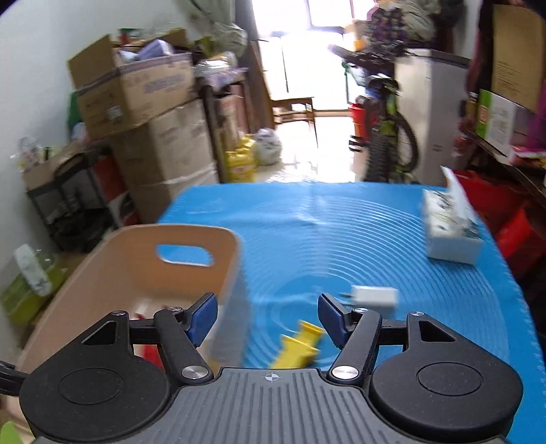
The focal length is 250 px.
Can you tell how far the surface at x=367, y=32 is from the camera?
54.7 in
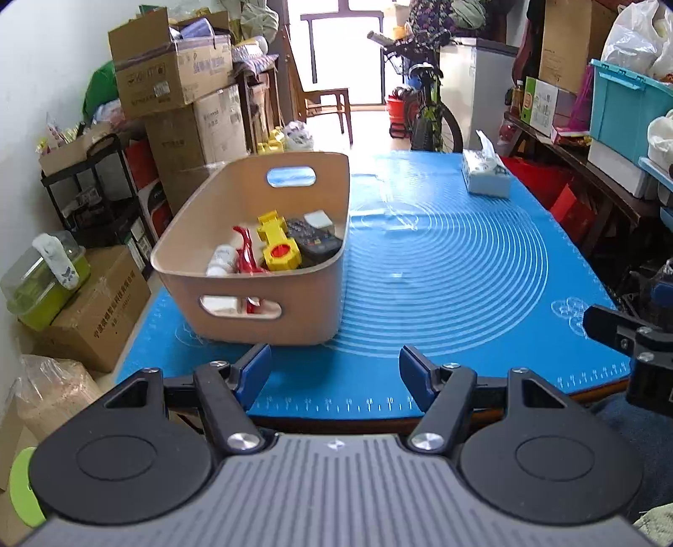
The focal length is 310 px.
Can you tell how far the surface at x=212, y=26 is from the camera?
37.2 in
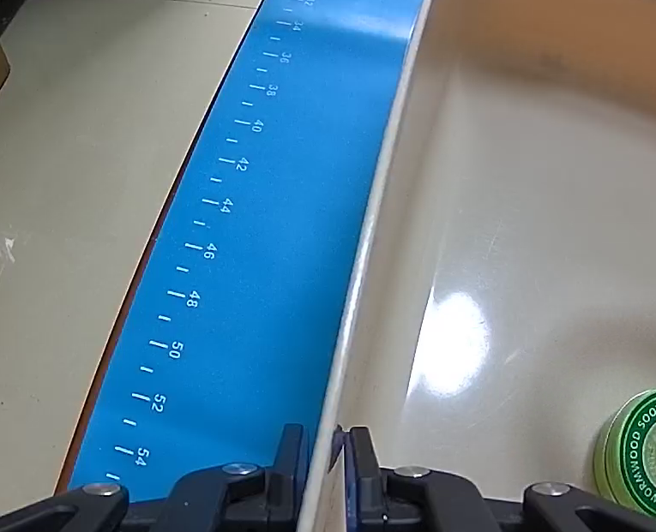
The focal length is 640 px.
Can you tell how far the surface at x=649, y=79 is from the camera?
10.4 in
